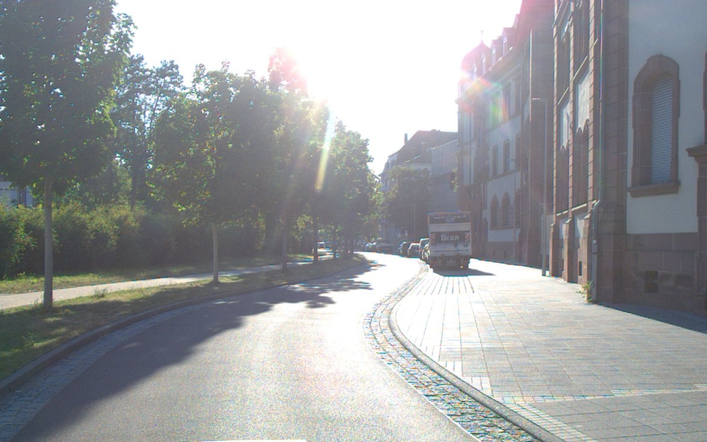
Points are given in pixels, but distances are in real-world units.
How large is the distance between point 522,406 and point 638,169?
1189cm

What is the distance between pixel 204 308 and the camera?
18.4m

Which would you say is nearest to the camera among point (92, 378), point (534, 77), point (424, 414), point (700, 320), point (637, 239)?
point (424, 414)

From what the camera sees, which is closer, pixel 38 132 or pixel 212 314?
pixel 38 132

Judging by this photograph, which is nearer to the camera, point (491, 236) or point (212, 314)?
point (212, 314)

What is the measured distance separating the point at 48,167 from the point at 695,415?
1235 centimetres

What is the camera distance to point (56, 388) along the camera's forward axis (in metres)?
8.88

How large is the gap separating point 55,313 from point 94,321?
1.57 meters

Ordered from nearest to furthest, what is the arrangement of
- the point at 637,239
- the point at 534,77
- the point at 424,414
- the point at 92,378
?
1. the point at 424,414
2. the point at 92,378
3. the point at 637,239
4. the point at 534,77

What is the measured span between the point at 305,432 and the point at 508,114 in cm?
6490

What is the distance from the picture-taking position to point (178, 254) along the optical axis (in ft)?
139

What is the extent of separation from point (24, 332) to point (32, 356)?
2544mm

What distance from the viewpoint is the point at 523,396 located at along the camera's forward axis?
8.47 metres

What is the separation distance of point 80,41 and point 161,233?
77.3 ft

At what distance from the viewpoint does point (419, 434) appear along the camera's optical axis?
6722 mm

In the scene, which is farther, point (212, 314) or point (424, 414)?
point (212, 314)

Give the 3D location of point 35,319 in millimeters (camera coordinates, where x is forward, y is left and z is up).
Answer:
(14942, 5628, -1658)

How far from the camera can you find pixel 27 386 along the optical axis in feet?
30.0

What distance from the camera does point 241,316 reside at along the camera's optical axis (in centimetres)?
1642

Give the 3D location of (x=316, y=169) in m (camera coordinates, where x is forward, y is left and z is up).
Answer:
(36.52, 1.60, 2.10)

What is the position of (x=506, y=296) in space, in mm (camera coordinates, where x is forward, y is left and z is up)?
(21412, -3847, -1805)

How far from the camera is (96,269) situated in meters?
31.2

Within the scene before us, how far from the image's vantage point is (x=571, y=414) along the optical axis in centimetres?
759
